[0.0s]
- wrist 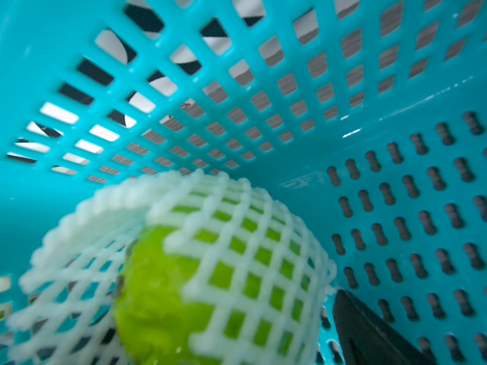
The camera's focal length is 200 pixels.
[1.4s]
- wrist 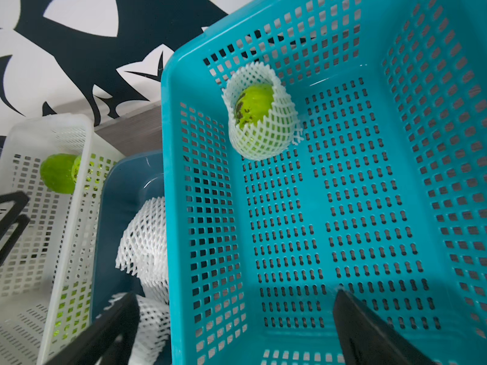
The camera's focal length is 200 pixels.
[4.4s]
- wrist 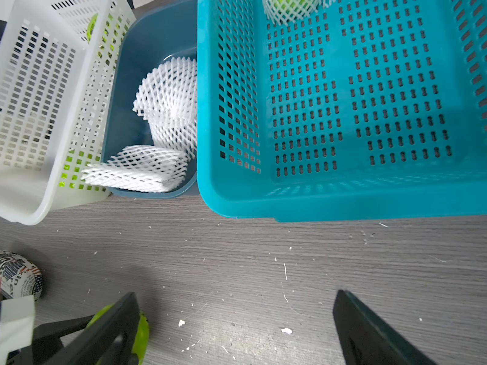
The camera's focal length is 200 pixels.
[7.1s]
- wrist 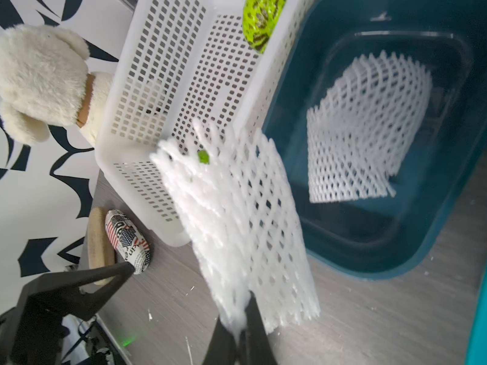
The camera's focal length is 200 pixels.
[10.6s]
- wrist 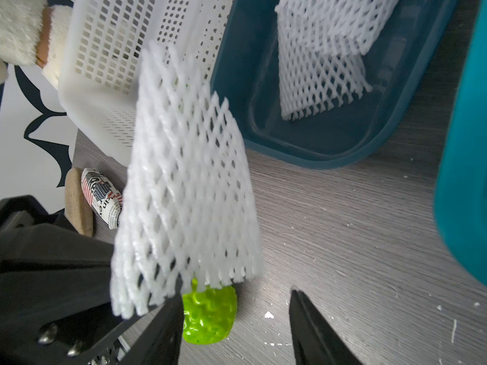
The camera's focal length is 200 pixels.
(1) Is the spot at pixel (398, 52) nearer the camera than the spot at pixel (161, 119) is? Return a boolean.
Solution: false
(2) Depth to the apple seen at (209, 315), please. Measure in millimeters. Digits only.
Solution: 200
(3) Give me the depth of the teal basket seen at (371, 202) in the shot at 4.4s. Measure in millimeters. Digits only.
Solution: 121
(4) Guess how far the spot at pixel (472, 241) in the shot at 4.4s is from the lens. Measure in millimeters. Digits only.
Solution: 179
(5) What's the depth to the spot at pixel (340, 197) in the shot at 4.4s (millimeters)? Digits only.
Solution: 127
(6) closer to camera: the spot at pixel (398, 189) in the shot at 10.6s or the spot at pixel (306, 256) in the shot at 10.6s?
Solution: spot at pixel (398, 189) in the shot at 10.6s
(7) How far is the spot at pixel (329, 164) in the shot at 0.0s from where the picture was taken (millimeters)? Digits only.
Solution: 106
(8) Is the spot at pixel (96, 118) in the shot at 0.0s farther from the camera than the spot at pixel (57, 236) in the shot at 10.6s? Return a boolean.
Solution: false
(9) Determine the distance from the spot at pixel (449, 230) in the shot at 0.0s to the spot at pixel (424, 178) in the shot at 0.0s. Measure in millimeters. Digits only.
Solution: 21
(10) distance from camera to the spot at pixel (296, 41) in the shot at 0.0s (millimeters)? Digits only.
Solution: 60
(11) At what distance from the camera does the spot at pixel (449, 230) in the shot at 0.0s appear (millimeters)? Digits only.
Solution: 84
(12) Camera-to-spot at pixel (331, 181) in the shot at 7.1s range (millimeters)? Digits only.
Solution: 219
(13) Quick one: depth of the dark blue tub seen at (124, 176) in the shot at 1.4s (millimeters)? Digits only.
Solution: 309
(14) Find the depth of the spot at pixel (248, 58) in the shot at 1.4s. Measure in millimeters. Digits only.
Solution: 234
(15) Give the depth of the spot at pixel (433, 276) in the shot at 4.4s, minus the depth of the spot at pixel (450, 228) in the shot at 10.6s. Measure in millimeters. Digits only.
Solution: 102
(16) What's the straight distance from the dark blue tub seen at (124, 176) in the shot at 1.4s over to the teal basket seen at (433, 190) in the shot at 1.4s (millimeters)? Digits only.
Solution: 373
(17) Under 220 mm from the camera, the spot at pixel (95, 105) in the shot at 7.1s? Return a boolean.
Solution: false
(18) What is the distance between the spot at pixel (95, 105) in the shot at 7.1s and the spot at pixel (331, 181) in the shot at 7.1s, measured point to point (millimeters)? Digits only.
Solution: 367
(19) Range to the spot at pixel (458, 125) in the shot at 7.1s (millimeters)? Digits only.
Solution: 185
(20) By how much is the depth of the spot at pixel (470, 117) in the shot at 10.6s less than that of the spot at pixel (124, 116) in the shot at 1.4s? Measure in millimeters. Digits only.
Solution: 364
